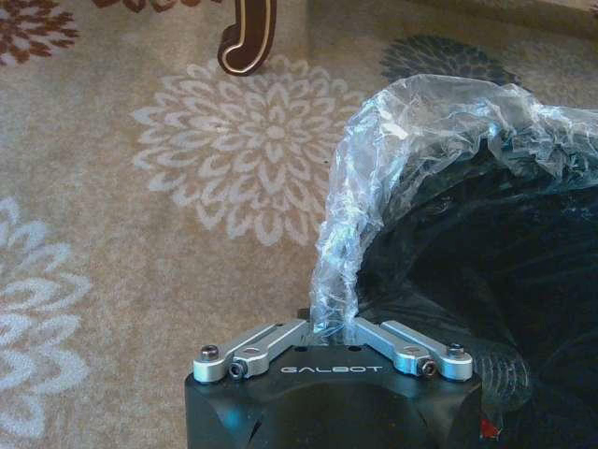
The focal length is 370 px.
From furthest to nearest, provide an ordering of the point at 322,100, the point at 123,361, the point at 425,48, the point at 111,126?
1. the point at 425,48
2. the point at 322,100
3. the point at 111,126
4. the point at 123,361

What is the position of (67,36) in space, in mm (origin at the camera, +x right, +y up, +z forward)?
(-420, 348, 658)

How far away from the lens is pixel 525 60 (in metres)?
0.953

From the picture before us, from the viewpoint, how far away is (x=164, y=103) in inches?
24.39

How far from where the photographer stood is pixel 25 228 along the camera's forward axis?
1.501ft

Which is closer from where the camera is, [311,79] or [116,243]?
[116,243]

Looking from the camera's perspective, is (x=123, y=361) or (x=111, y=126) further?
(x=111, y=126)

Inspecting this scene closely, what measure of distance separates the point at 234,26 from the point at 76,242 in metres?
0.453

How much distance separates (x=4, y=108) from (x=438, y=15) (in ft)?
3.319

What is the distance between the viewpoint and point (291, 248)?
0.519 m

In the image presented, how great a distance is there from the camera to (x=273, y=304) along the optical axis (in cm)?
47.0

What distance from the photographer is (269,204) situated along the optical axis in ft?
1.811

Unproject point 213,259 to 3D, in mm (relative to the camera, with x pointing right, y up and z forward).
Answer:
(-115, -40, 487)

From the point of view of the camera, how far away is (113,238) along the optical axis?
47.4cm

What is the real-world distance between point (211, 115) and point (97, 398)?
448mm

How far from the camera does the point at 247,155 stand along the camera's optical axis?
0.594 meters

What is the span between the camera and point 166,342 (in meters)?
0.420

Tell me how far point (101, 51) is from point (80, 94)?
118 millimetres

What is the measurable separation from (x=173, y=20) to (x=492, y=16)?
893 millimetres

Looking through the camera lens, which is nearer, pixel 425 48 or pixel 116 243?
pixel 116 243

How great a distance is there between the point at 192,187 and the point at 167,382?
26.8cm

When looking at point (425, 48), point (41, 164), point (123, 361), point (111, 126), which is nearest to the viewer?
point (123, 361)

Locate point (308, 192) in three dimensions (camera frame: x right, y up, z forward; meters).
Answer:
(0.013, 0.059, 0.578)
